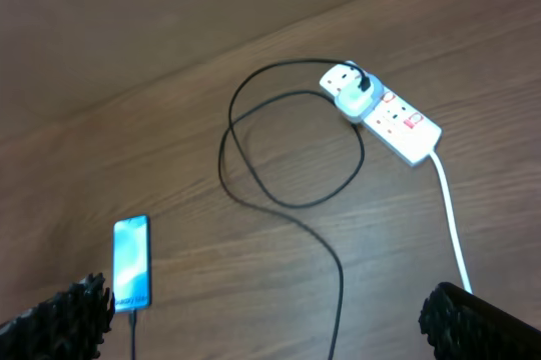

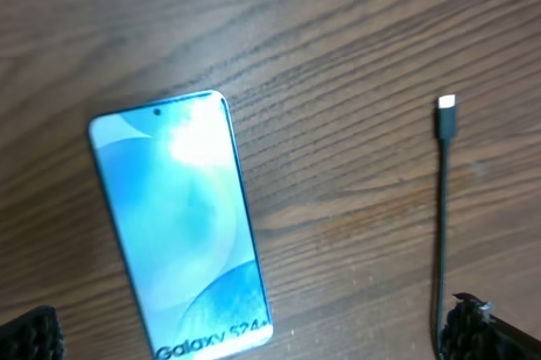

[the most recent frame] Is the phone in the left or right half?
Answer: left
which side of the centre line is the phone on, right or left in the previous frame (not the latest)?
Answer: left
